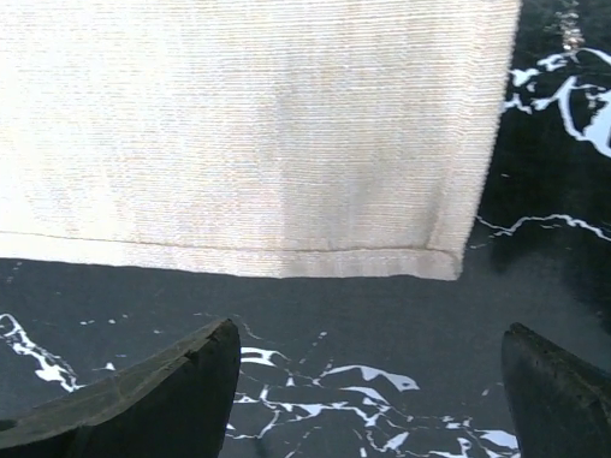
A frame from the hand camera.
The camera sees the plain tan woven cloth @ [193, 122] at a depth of 14.9 cm.
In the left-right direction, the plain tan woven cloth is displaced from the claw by 5.1 cm left.
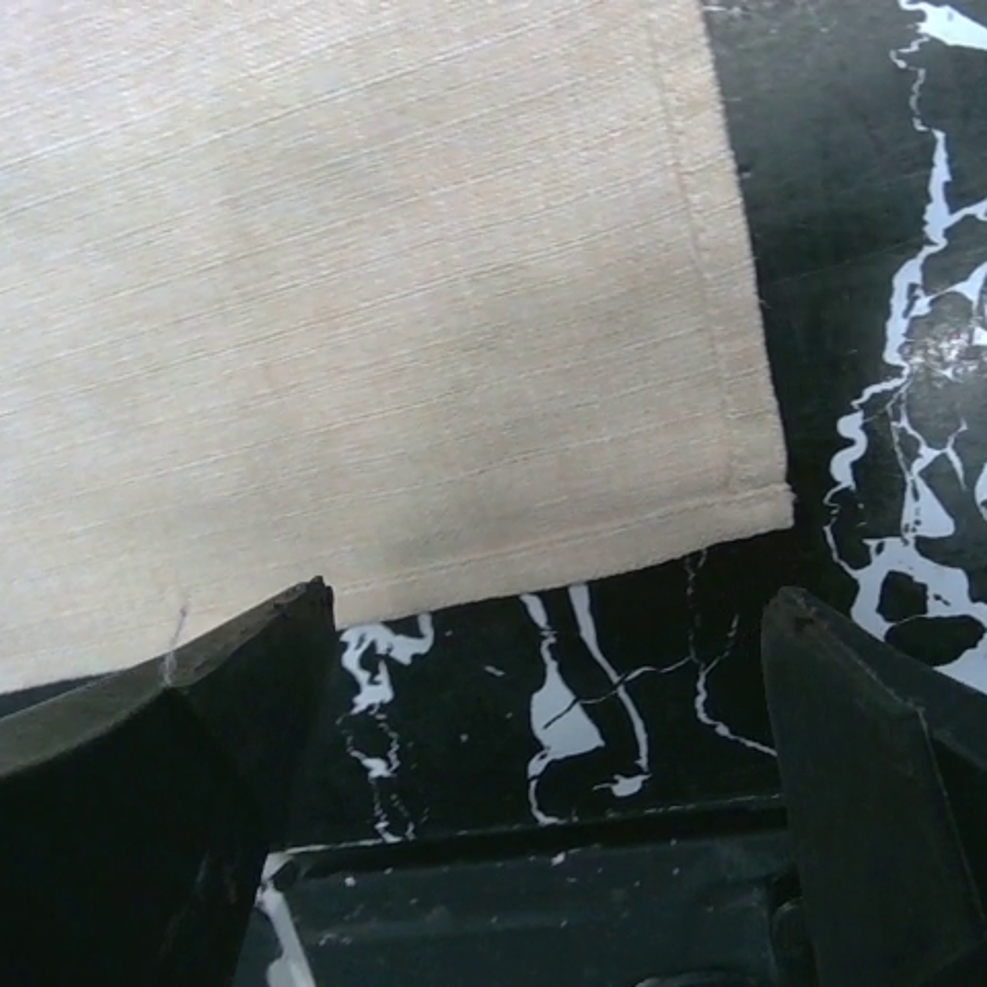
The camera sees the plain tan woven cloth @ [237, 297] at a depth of 16.7 cm.
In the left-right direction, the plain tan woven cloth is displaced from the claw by 5.7 cm left.
